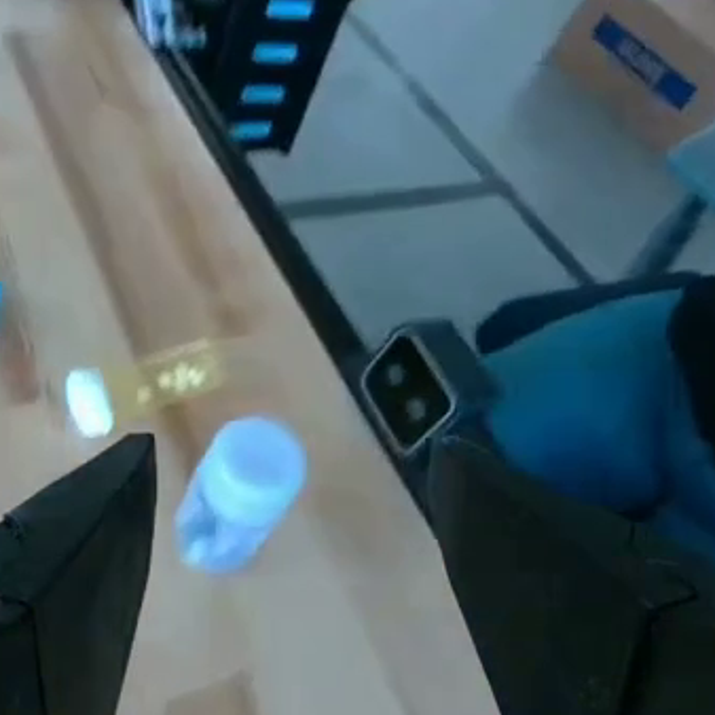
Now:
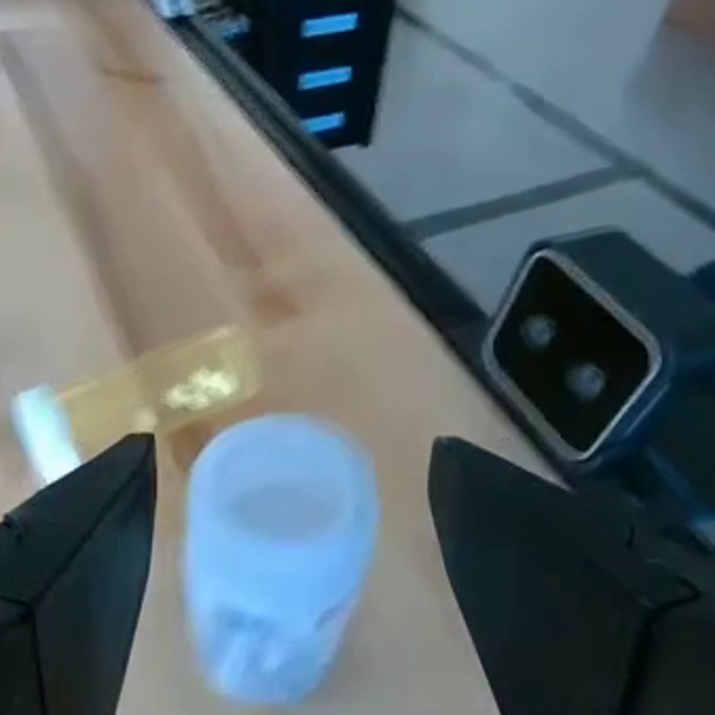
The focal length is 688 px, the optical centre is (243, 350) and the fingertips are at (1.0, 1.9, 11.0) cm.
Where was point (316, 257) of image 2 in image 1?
[257, 289]
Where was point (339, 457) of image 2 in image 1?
[289, 446]
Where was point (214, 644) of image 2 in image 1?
[187, 538]
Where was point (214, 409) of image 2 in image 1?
[192, 393]
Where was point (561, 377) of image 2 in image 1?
[403, 404]
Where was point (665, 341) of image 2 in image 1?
[460, 395]
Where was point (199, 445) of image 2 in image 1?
[192, 424]
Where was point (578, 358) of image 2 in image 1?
[414, 395]
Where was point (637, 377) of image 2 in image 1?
[442, 413]
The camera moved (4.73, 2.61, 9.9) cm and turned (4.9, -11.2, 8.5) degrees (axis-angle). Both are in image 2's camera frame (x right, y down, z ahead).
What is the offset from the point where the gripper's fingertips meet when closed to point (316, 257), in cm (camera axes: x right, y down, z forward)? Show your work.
Match in image 1: (257, 289)
Lens distortion: small
Corrected for the turn = (257, 289) rotated by (-4.9, 11.2, -8.5) degrees = (388, 336)
Disparity in y = 336 - 257 = 79 px
Pixels from centre = 336 - 350 = -14 px
Depth = (focal length * move down - pixels from centre * move ahead) / disparity = (688 * 2.61 - (-14) * 9.9) / 79 = (1795.68 - (-138.6)) / 79 = 1934.28 / 79 = 24.5 cm
Right of the camera = (x - centre x) * depth / focal length = (316 - 243) * 24.5 / 688 = 2.6 cm
Down from the camera = (y - centre y) * depth / focal length = (257 - 350) * 24.5 / 688 = -3.3 cm
Offset = (right, down, depth) - fingertips = (2.6, -3.3, 24.5) - (1.0, 1.9, 11.0) = (1.6, -5.2, 13.5) cm
Between the fingers? no
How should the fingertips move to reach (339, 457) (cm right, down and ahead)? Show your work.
Match in image 1: (289, 446)
Lens distortion: small
Corrected for the turn = (289, 446) rotated by (-4.9, 11.2, -8.5) degrees = (448, 493)
Disparity in x = 448 - 339 = 109 px
Pixels from centre = 448 - 243 = 205 px
Depth = (focal length * move right - pixels from centre * move ahead) / disparity = (688 * 4.73 - 205 * 9.9) / 109 = (3254.24 - 2029.5) / 109 = 1224.74 / 109 = 11.2 cm
Right of the camera = (x - centre x) * depth / focal length = (339 - 243) * 11.2 / 688 = 1.6 cm
Down from the camera = (y - centre y) * depth / focal length = (457 - 350) * 11.2 / 688 = 1.7 cm
Offset = (right, down, depth) - fingertips = (1.6, 1.7, 11.2) - (1.0, 1.9, 11.0) = (0.6, -0.2, 0.2) cm
Between the fingers? yes
